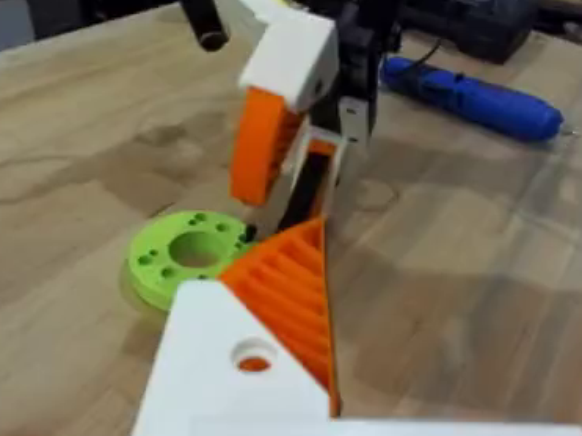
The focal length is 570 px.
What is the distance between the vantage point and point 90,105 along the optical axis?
56.5cm

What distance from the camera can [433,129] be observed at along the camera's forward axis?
60.4cm

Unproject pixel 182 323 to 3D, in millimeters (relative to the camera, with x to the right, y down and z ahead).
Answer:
(-28, 27, 149)

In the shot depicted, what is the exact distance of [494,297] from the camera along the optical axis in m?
0.408

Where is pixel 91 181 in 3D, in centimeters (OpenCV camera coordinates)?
(-15.9, -3.0, 46.9)

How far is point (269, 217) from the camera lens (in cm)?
45.2

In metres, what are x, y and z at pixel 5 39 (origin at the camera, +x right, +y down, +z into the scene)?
(-0.734, -0.460, 1.521)

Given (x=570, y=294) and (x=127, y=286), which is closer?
(x=127, y=286)

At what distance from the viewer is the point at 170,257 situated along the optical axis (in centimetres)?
38.6

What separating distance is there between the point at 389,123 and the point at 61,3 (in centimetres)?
203.8

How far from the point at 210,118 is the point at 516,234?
308 millimetres

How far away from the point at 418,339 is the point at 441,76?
1.192ft

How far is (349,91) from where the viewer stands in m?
0.362

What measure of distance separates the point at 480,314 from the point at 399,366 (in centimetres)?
8.1

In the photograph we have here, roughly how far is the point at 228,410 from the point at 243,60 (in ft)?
2.014

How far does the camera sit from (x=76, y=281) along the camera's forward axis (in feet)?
1.251

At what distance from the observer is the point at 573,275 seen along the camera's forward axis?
43.6 cm

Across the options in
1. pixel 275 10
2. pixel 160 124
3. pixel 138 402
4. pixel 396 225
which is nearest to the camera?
pixel 138 402

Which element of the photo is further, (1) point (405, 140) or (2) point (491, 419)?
(1) point (405, 140)

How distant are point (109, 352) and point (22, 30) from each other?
1.462 meters

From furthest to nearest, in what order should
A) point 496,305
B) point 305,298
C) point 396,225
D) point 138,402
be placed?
point 396,225
point 496,305
point 138,402
point 305,298

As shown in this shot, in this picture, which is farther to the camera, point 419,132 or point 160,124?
point 419,132

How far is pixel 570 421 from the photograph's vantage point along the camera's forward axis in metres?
0.329
